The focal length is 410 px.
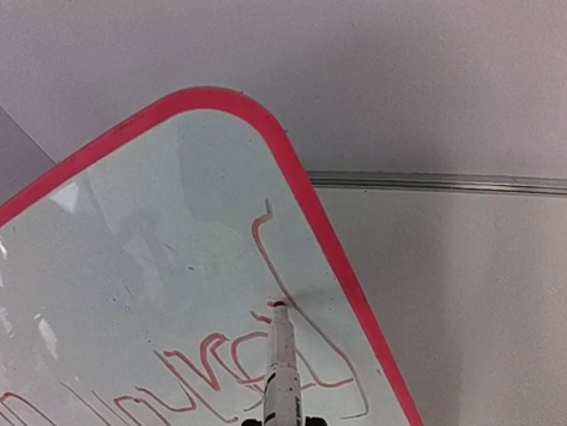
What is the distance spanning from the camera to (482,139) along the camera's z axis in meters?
0.370

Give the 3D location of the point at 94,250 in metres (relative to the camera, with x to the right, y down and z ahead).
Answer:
(-0.064, 0.012, 0.130)

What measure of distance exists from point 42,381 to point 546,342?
330 millimetres

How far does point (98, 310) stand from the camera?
0.456 feet

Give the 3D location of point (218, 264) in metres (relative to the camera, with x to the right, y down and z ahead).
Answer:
(-0.021, 0.017, 0.133)

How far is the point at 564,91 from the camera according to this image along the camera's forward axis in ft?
0.949

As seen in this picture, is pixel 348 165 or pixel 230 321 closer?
pixel 230 321

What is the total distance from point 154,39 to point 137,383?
1.245ft

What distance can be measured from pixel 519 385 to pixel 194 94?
293mm

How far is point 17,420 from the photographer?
166 mm

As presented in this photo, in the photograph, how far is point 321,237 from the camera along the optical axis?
0.129m

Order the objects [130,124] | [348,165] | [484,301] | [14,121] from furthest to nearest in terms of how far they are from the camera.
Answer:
[14,121] → [348,165] → [484,301] → [130,124]

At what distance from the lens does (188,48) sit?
413 millimetres

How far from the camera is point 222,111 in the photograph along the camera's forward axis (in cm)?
11.2

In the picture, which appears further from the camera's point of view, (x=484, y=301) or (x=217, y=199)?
(x=484, y=301)

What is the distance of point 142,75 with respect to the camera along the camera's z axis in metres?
0.473

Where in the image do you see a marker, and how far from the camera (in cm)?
(283, 357), 11.3 cm

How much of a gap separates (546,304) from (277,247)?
267 millimetres
